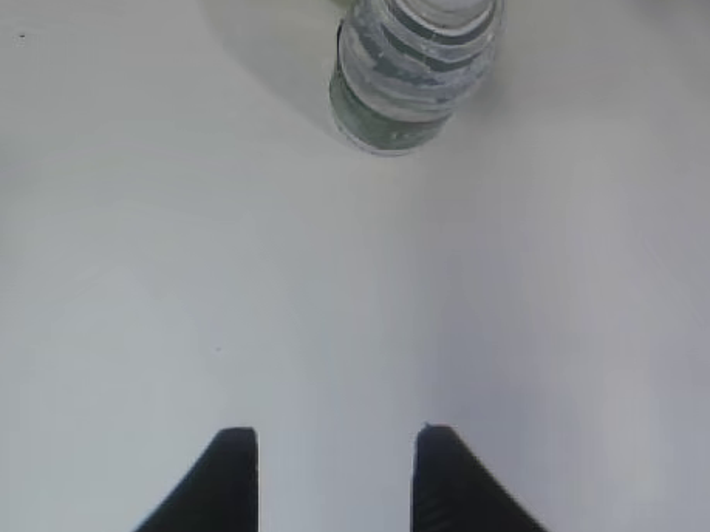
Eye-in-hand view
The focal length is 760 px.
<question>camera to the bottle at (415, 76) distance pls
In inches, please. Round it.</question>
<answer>11 in.</answer>
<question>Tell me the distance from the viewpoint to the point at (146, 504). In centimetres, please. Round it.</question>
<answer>38 cm.</answer>
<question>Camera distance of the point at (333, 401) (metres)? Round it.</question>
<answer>0.39 m.</answer>
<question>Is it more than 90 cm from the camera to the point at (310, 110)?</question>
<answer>No.</answer>
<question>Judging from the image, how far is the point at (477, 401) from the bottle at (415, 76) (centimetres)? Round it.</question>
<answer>18 cm.</answer>
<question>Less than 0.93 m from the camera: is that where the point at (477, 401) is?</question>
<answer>Yes.</answer>
